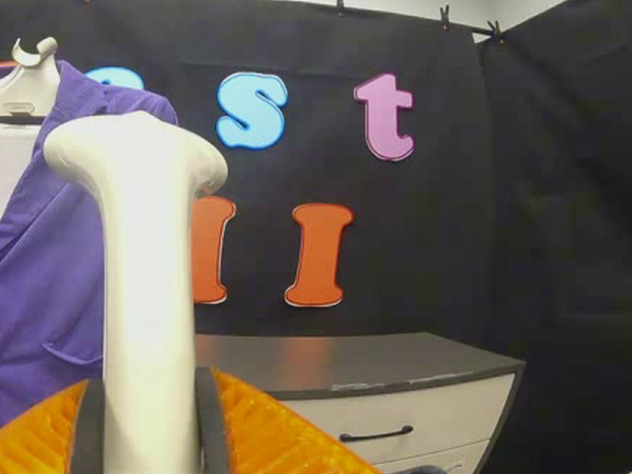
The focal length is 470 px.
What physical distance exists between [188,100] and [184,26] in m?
0.292

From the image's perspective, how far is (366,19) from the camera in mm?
1364

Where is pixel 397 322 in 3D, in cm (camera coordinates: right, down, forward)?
(24.8, 28.1, 133.1)

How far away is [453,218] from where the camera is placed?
1.373 m

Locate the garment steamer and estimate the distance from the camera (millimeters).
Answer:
[144, 298], 137 millimeters

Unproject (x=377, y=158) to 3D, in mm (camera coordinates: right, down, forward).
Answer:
(183, -247, 1316)

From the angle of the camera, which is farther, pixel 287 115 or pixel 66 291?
pixel 287 115

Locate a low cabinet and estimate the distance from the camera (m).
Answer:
[384,398], 0.656 m

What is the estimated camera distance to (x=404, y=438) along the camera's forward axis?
0.672 meters

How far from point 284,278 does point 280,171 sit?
327mm

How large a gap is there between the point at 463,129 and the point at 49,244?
4.140 ft

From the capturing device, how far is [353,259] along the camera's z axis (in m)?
1.295

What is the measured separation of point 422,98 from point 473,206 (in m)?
0.402

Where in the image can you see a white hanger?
(15,83)

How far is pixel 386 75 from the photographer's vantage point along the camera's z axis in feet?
4.402

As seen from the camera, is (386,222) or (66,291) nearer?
(66,291)

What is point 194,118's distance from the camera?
1193 mm

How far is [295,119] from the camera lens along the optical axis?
1.260m

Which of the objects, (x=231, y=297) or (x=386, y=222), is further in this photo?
(x=386, y=222)

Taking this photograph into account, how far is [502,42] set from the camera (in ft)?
4.766
